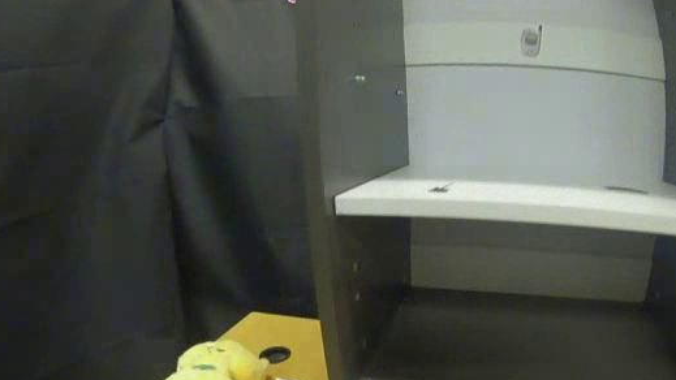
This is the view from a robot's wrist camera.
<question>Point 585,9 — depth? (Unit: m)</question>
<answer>Approximately 0.463 m.</answer>
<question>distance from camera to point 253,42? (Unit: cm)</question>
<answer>Estimated at 100.1 cm.</answer>
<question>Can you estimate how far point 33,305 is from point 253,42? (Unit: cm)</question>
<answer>My estimate is 83.1 cm.</answer>
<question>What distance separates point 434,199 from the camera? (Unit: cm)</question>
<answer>Estimated at 30.4 cm.</answer>
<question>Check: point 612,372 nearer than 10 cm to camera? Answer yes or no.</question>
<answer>no</answer>
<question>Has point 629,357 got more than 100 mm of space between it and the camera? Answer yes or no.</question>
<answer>yes</answer>
